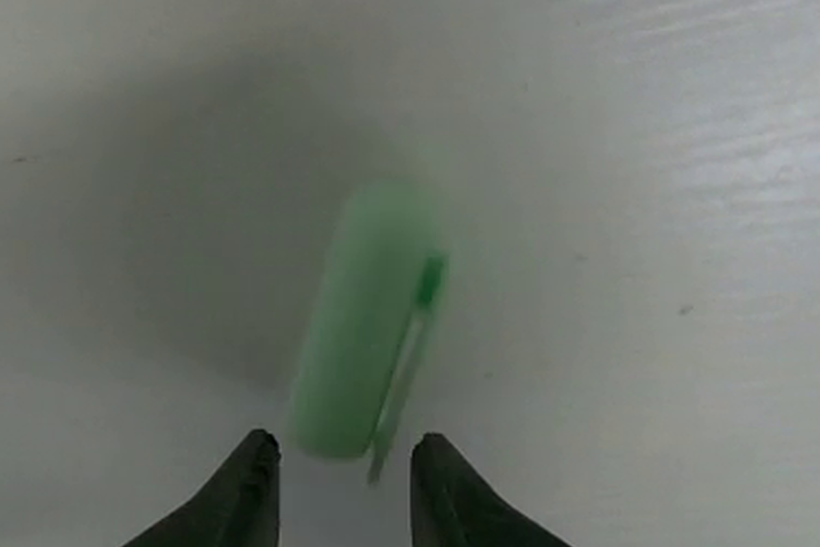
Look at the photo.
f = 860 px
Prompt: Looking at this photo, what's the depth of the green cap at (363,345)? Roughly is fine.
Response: 0.15 m

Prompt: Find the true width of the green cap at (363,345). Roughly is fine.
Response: 0.02 m

